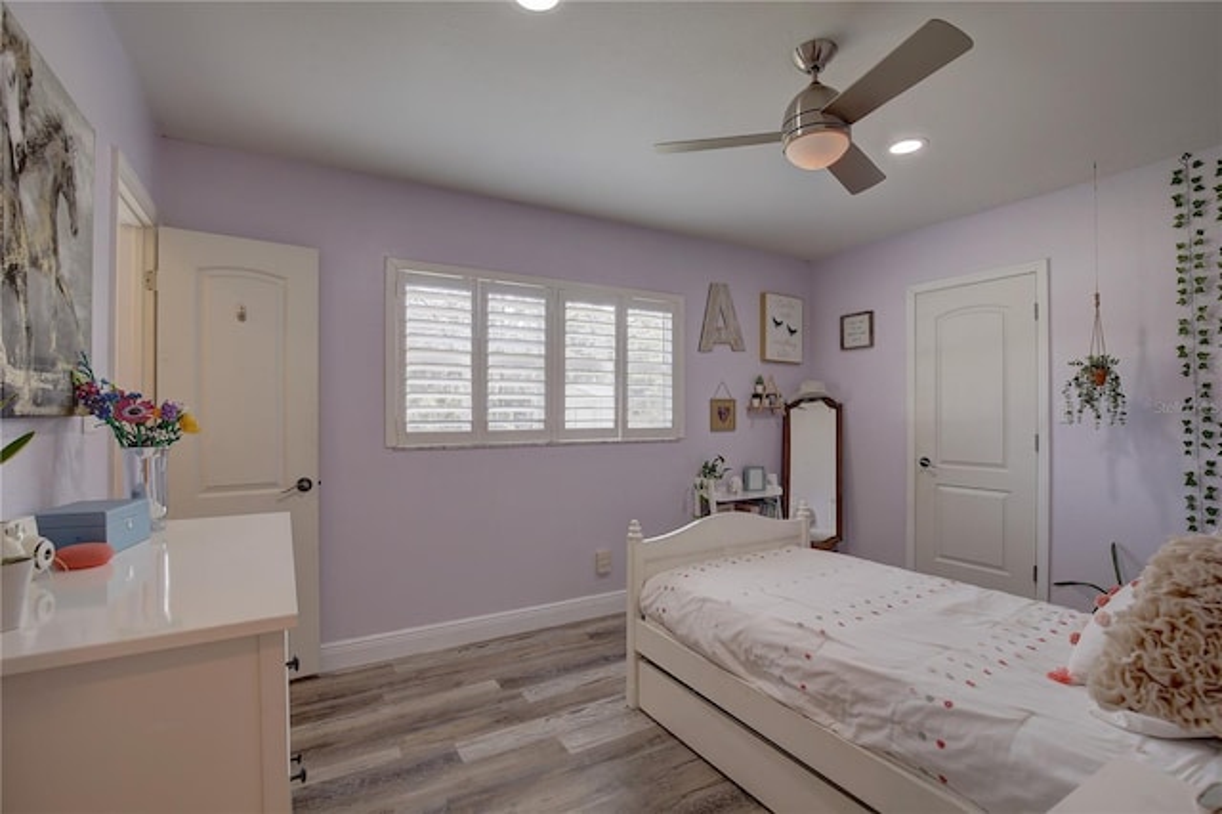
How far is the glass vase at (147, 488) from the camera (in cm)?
156.0
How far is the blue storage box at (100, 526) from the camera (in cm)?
116.8
